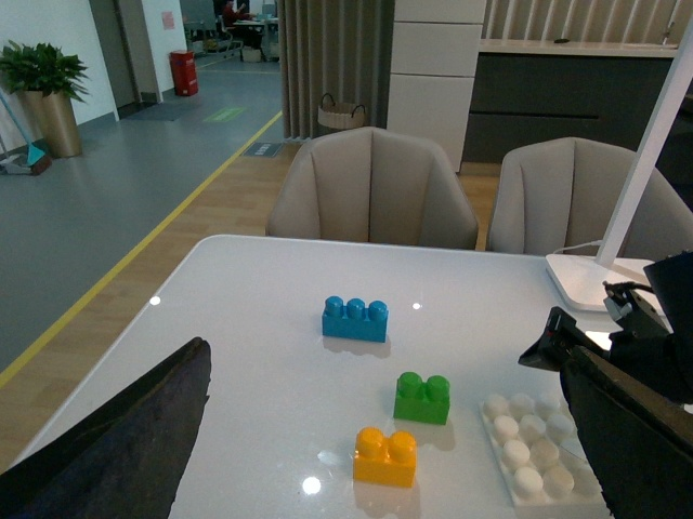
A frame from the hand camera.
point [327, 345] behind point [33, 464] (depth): 22.7 inches
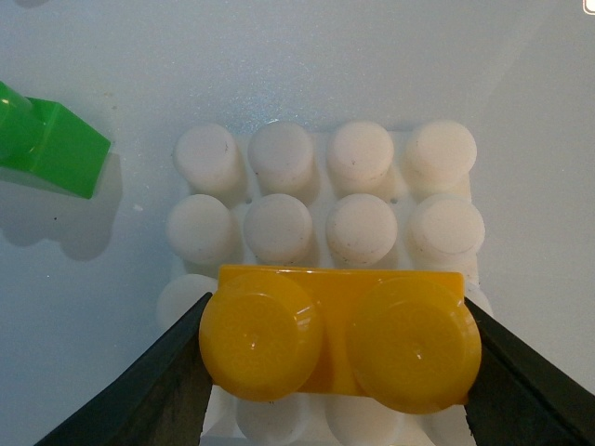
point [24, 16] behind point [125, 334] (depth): 1.8 inches
